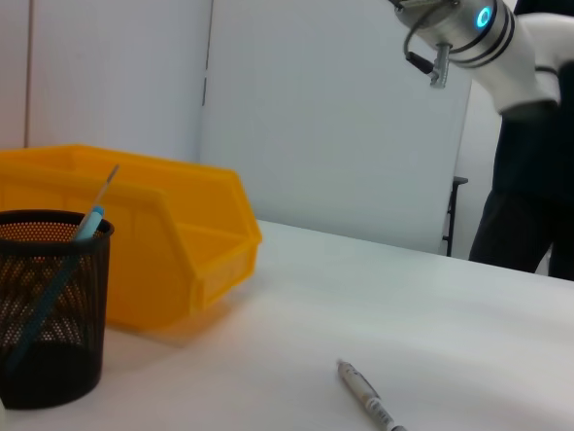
Input: which one is more distant pixel x=89, y=172 or pixel x=369, y=385
Format: JSON
Output: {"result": "pixel x=89, y=172"}
Input: does pixel x=129, y=246 exceed 100 cm in distance from the camera
Format: JSON
Output: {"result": false}
Input: distance from camera to pixel x=364, y=18, in cm? No need to be exact. Format: JSON
Output: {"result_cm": 84}
Input: Estimate depth: pixel x=236, y=65. I need it in cm. No need to be exact. Format: JSON
Output: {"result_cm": 92}
Input: Can you tell how far pixel x=296, y=221 is from the camera, in cm? No need to be exact. Format: JSON
Output: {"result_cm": 94}
